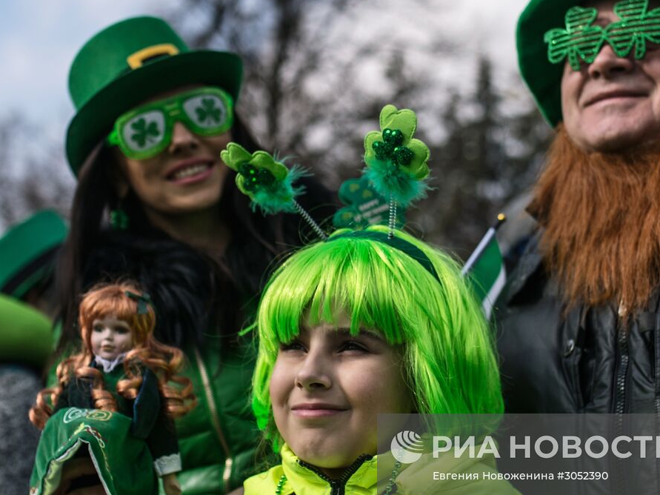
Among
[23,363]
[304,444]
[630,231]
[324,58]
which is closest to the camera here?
[304,444]

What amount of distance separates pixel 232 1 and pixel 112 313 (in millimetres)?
13757

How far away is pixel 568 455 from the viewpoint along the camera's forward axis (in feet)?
7.91

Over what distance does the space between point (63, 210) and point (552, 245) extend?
16783 millimetres

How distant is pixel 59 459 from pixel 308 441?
57 centimetres

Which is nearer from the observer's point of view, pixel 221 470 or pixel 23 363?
pixel 221 470

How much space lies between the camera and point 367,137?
7.54 ft

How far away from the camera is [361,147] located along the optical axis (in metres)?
13.8

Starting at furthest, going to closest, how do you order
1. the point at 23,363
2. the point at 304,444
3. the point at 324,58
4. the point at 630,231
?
1. the point at 324,58
2. the point at 23,363
3. the point at 630,231
4. the point at 304,444

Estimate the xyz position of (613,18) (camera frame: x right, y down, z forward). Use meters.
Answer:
(0.83, -0.67, 2.69)

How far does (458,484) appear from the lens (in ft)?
6.90

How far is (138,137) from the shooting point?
298 cm

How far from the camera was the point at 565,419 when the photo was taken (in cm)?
244

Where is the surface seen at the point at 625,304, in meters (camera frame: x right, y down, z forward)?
(0.79, 0.15, 2.48)

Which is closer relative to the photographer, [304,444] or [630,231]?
[304,444]

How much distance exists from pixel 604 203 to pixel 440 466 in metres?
1.04

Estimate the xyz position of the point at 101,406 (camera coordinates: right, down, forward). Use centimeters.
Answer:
(-53, 37, 222)

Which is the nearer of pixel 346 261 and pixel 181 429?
pixel 346 261

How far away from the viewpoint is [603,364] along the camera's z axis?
2.43 meters

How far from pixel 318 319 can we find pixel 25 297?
304 cm

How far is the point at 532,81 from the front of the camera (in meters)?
3.07

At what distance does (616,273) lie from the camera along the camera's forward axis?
2547 mm

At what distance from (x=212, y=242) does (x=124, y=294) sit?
2.43 feet
